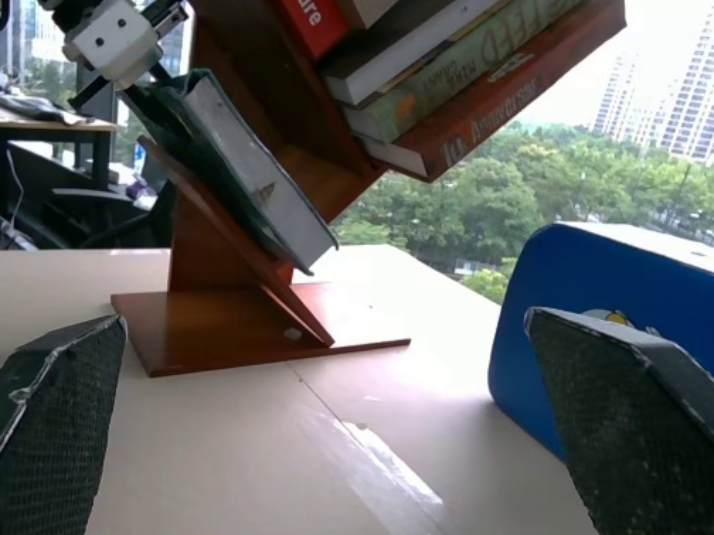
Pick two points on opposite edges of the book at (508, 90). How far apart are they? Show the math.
Real span ≈ 22.7 cm
Endpoints: (389, 165), (624, 18)
Span in pixels = √((624 − 389)² + (165 − 18)²) = 277 px
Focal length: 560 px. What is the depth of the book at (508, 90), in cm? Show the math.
Distance from the camera = focal length × real span / span in pixels = 560 × 22.7 / 277 = 45.9 cm
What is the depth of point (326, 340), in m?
0.544
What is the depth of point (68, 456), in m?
0.076
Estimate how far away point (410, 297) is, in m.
0.741
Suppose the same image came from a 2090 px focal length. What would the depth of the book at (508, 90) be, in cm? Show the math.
Distance from the camera = focal length × real span / span in pixels = 2090 × 22.7 / 277 = 171.3 cm
